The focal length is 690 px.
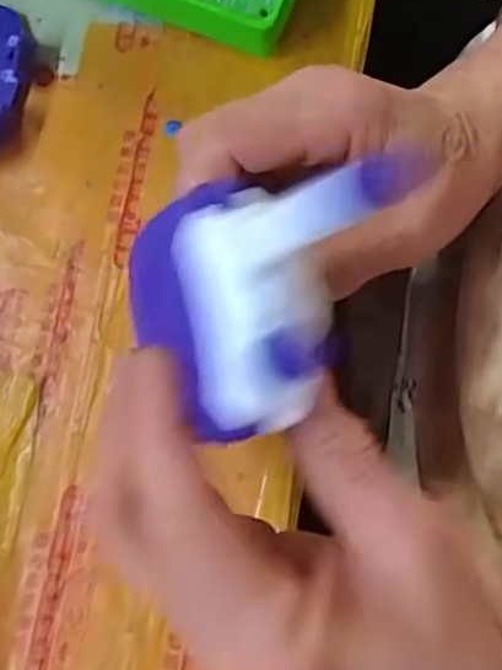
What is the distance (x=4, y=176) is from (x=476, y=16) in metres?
0.331

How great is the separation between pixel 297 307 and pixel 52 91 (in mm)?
209

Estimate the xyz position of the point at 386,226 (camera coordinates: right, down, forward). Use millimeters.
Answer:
(45, -37, 225)

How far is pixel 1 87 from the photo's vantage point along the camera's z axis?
30.7 cm

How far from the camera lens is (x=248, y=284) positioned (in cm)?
16.2

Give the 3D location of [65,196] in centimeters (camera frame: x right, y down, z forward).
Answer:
(-8.1, -6.4, 31.1)

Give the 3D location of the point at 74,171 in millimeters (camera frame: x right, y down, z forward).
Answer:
(-78, -76, 311)

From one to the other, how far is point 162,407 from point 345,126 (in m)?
0.104

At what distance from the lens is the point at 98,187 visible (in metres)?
0.311

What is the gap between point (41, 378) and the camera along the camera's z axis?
31.0 centimetres

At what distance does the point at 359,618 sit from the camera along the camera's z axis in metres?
0.186

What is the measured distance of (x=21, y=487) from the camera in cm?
30.8

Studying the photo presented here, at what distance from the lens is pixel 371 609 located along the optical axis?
0.188 metres

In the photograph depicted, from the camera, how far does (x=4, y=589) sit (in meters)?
0.307

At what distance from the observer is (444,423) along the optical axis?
0.283m

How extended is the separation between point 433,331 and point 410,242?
7.9 centimetres

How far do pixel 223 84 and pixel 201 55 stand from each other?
0.66 inches
